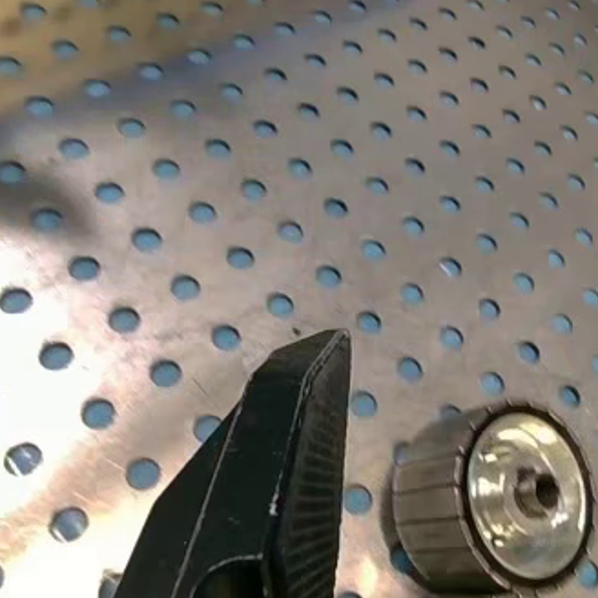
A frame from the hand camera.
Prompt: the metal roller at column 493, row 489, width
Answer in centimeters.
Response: 3.9

